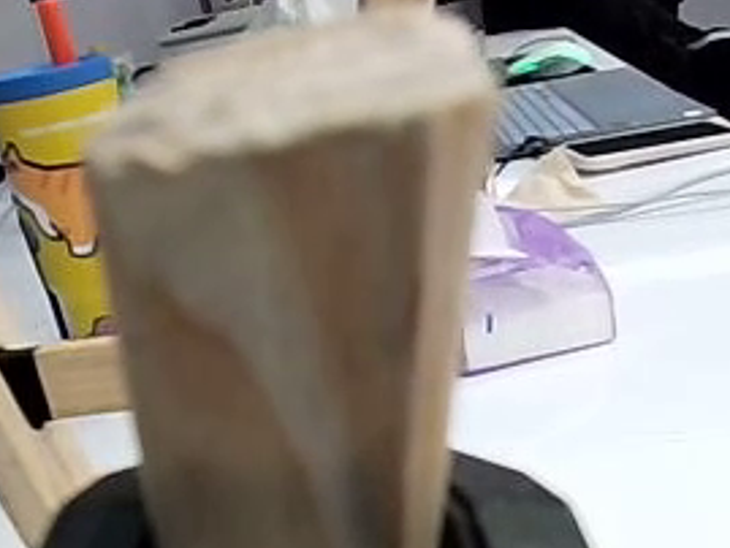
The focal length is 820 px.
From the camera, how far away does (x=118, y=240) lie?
58mm

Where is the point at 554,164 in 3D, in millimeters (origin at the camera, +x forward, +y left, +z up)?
(815, -173, 96)

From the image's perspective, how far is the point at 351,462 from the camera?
60 mm

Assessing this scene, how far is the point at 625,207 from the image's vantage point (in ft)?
2.363

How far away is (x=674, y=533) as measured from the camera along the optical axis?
34.3 cm

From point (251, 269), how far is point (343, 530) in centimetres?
2.1

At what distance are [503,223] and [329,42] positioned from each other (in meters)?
0.478

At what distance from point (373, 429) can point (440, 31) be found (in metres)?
0.030

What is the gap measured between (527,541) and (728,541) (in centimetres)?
31.0

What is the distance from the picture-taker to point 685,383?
0.457 meters

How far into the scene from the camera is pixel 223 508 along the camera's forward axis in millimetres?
62

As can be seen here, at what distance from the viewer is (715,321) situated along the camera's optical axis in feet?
1.707

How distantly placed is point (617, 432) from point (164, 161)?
1.317 feet

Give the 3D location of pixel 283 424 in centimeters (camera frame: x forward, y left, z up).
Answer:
(6.0, 0.6, -1.1)

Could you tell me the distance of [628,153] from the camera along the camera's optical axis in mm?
836

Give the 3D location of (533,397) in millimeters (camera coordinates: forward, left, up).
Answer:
(469, -95, -70)

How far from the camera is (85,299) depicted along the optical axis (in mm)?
540

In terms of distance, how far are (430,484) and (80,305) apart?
0.519 meters
